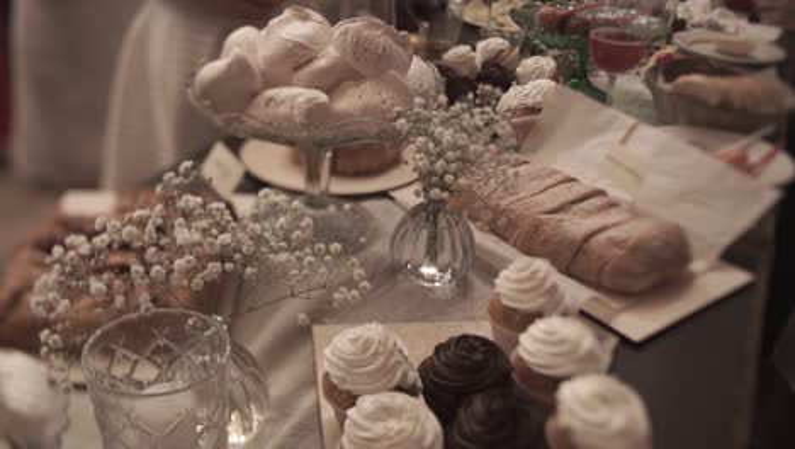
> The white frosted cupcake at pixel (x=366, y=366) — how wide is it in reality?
Approx. 0.07 metres.
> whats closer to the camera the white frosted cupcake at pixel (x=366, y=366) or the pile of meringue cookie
The white frosted cupcake.
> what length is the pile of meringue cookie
Approx. 0.22 metres.
